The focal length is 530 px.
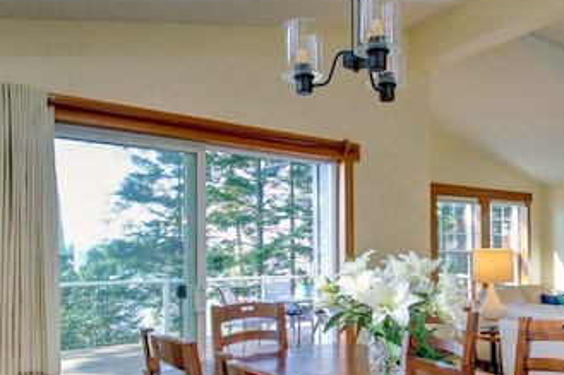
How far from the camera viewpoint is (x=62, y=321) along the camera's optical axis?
10.7ft

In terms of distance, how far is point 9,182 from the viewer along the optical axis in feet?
9.66

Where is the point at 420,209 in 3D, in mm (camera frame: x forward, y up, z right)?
(4501, -197, 1198)

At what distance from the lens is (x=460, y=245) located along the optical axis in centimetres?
750

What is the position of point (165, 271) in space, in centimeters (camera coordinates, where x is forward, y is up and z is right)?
(359, -57, -76)

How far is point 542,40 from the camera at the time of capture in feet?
18.1

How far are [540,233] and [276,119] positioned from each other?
19.6 feet

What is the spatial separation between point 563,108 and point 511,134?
1002 mm

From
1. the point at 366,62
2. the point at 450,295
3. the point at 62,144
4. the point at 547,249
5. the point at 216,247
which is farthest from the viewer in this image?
the point at 547,249

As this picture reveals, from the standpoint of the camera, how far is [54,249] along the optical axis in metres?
3.06

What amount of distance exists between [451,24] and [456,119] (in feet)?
10.4

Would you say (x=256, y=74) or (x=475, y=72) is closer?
(x=256, y=74)

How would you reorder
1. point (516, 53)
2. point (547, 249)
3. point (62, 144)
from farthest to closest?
point (547, 249)
point (516, 53)
point (62, 144)

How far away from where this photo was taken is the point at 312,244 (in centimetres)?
444

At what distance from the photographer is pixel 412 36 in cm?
455

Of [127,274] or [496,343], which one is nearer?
[127,274]

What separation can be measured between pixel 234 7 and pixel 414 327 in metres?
2.42

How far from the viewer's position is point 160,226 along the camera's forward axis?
11.9 ft

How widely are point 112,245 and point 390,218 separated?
2.16 metres

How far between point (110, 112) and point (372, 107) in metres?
2.04

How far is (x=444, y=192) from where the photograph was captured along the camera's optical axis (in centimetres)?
725

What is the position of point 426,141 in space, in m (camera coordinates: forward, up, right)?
(4.61, 0.39, 1.26)

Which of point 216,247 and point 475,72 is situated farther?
point 475,72
